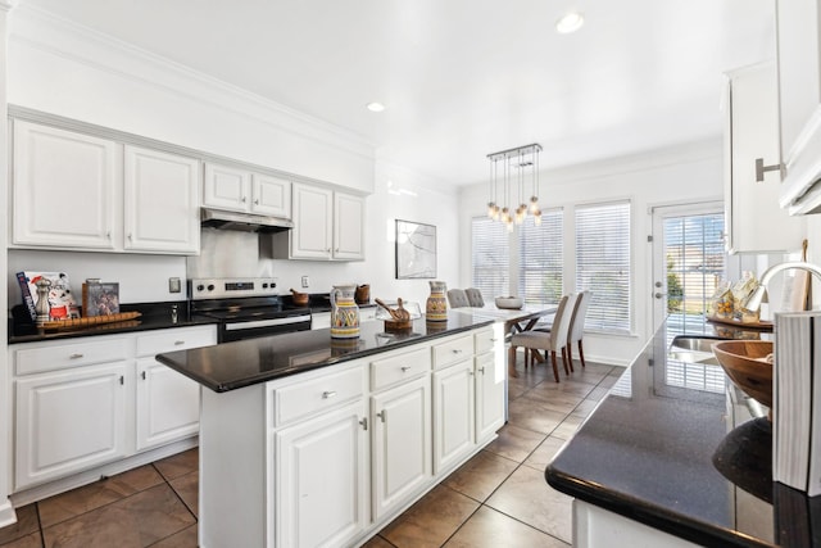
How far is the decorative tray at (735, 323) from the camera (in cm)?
204.1
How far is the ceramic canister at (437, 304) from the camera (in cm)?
237.9
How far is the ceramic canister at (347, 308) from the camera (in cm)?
182.6
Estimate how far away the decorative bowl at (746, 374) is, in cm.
72.9
